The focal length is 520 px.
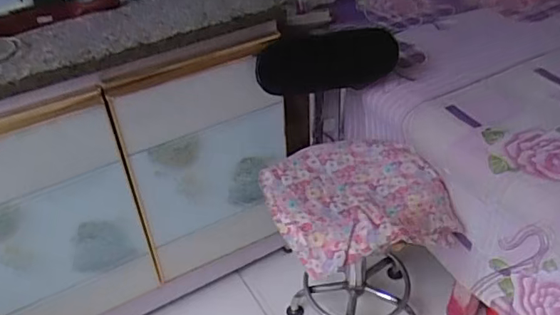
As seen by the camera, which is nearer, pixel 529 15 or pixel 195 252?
pixel 195 252

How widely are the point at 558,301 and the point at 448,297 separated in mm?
445

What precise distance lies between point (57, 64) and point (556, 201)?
0.924 metres

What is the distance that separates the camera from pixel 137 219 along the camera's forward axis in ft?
4.018

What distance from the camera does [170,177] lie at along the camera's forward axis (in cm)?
120.5

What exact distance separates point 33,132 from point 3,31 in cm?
23.6

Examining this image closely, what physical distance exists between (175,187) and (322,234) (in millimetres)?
389

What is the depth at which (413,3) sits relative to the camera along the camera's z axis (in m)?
1.589

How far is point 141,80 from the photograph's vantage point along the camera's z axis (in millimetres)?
1009

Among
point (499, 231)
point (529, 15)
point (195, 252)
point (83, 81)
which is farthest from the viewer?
point (529, 15)

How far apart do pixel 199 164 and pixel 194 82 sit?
0.231 metres

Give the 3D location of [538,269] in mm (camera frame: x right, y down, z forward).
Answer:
(505, 217, 1009)

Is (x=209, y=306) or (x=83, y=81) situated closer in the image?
(x=83, y=81)

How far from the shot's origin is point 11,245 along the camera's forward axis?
1.077m

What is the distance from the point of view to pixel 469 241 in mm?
1159

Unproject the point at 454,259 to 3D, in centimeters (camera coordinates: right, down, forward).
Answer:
(41.0, 23.9, 122.0)

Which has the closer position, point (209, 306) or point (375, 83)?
point (375, 83)

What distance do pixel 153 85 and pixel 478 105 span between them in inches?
28.36

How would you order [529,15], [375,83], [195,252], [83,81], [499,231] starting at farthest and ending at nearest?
[529,15], [195,252], [375,83], [499,231], [83,81]

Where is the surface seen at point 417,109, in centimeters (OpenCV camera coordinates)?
(31.9, -11.1, 119.7)

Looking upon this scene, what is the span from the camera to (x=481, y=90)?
1237 millimetres

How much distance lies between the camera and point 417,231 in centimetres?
104.8

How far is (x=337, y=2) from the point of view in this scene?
5.166 ft
